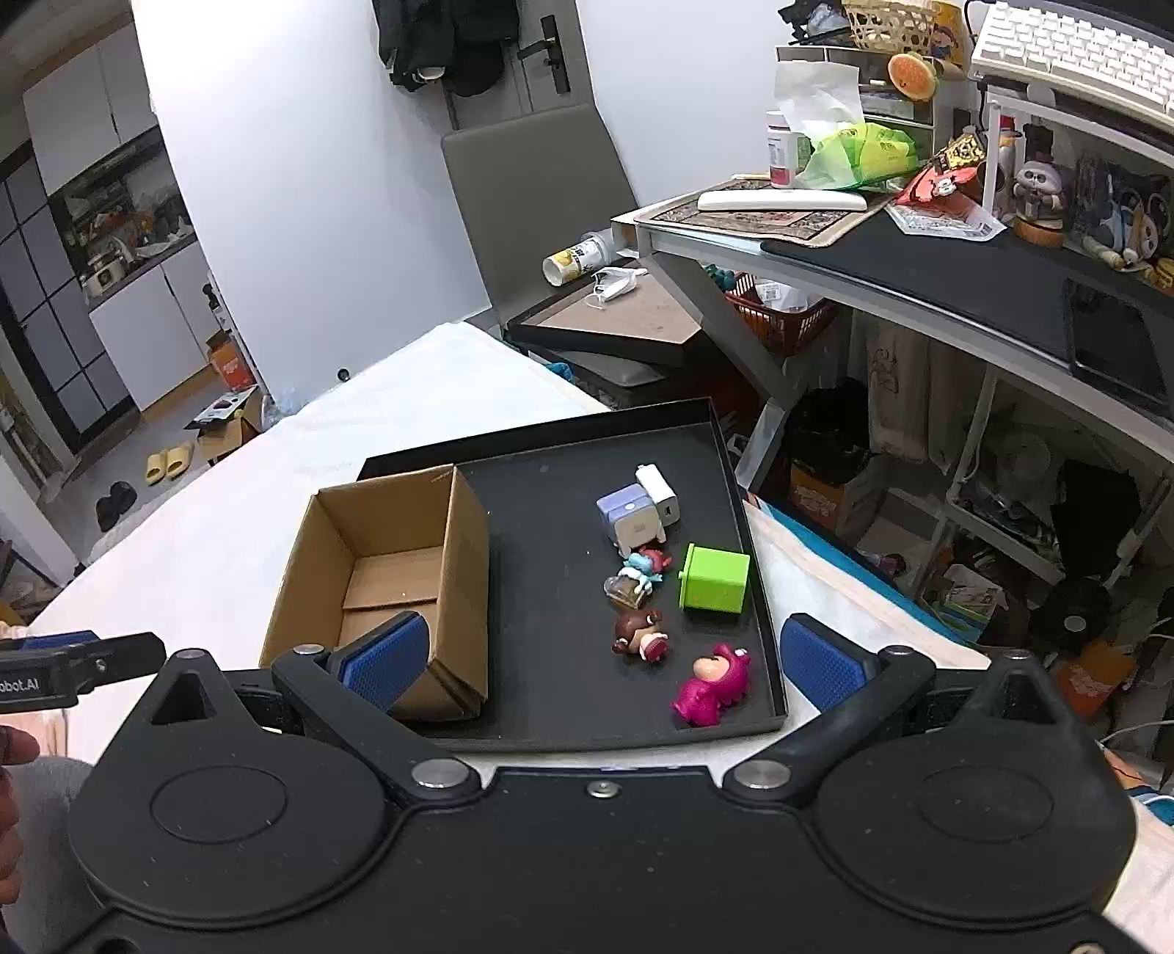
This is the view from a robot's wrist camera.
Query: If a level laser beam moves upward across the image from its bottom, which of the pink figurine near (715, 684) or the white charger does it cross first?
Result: the pink figurine
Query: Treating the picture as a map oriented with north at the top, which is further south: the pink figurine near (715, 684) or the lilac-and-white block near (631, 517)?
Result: the pink figurine
